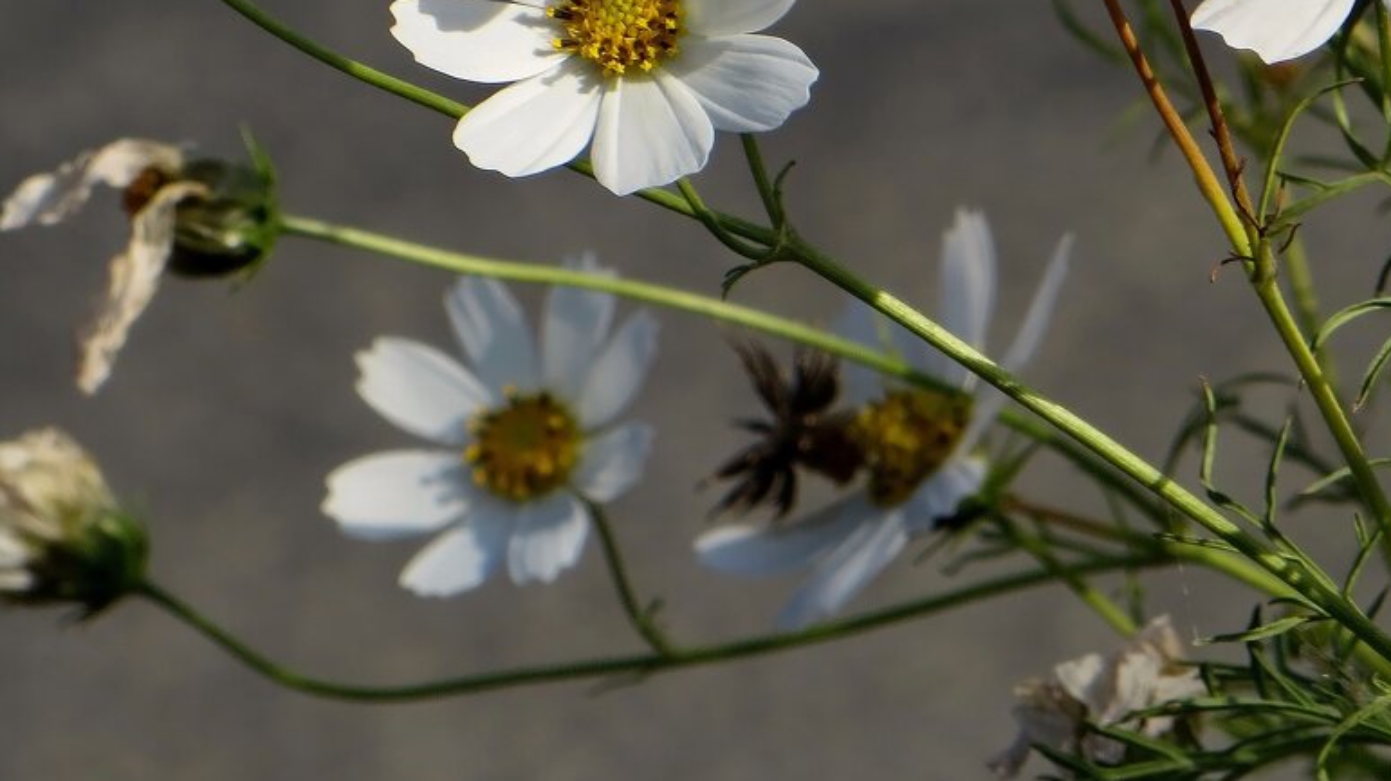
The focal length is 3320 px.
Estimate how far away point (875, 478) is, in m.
0.525
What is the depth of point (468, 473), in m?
0.559
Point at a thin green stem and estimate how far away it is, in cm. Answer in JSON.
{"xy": [576, 668], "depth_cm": 46.1}
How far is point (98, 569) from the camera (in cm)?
52.2
